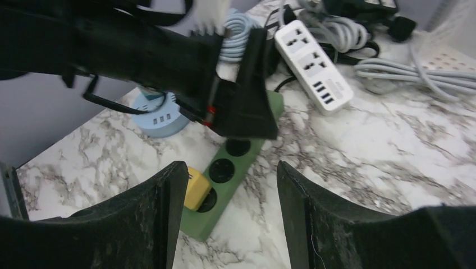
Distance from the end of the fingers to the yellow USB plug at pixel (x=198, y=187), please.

Close to 6.4 in.

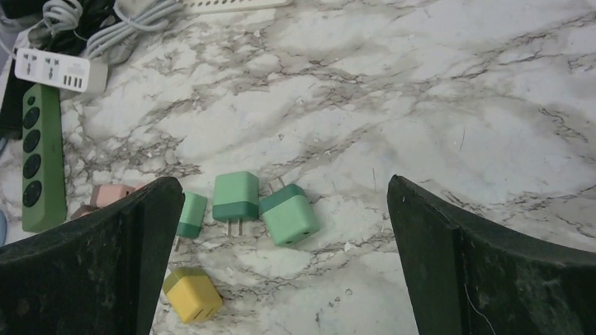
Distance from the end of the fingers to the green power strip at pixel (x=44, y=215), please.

Close to 17.6 in.

